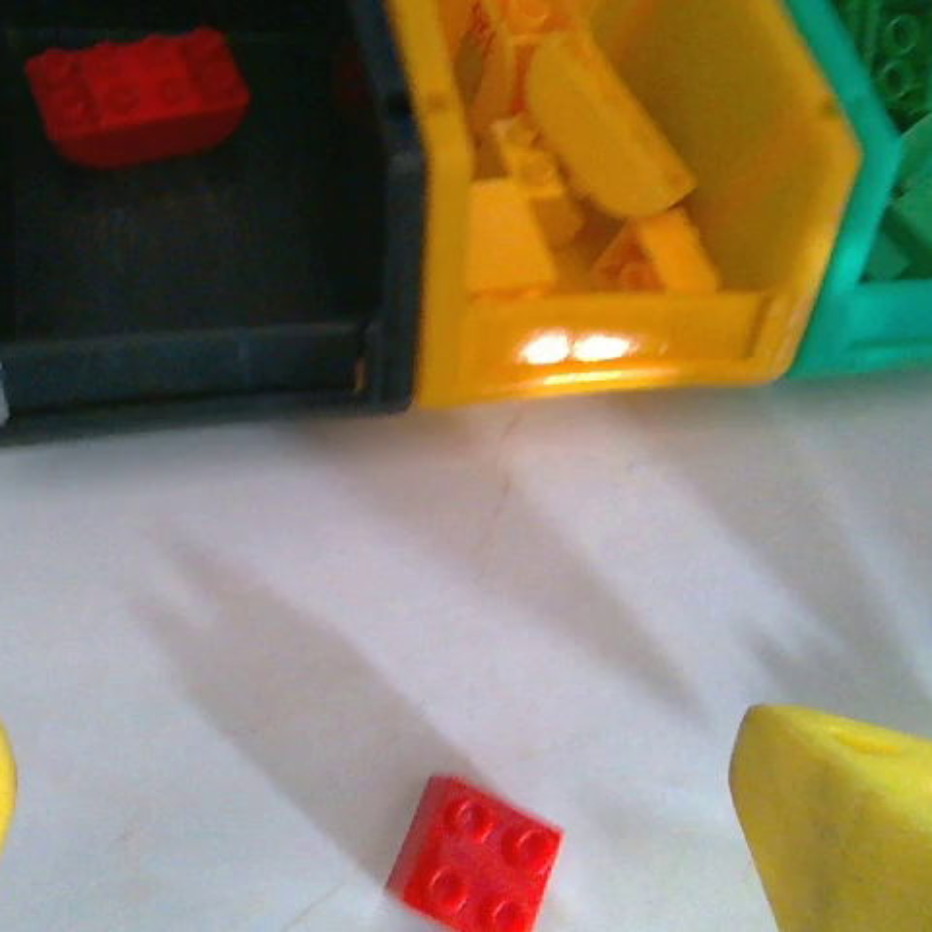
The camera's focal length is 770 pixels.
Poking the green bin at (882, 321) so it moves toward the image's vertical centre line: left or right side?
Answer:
right
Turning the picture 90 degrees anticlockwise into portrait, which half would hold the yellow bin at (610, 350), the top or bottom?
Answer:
top
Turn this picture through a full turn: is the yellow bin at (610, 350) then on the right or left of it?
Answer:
right
